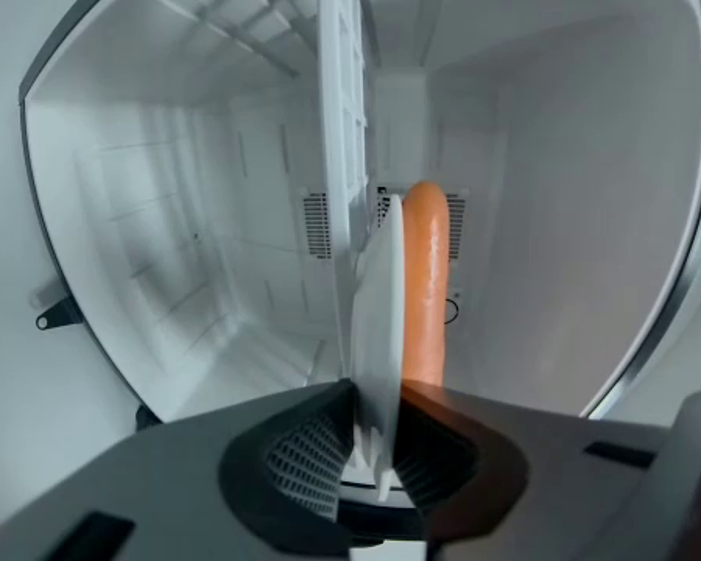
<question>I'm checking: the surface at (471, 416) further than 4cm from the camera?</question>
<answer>Yes.</answer>
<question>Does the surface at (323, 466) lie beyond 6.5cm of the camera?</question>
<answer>Yes.</answer>
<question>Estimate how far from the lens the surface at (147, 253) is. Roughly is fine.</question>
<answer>Approximately 23cm.</answer>
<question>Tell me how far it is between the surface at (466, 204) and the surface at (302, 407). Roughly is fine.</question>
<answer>Approximately 28cm.</answer>
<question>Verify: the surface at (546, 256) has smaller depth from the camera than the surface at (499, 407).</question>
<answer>No.</answer>
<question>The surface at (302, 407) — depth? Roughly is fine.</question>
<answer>Approximately 8cm.</answer>
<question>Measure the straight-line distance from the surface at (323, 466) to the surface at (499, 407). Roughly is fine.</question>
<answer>Approximately 7cm.</answer>
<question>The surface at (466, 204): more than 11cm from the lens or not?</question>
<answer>Yes.</answer>
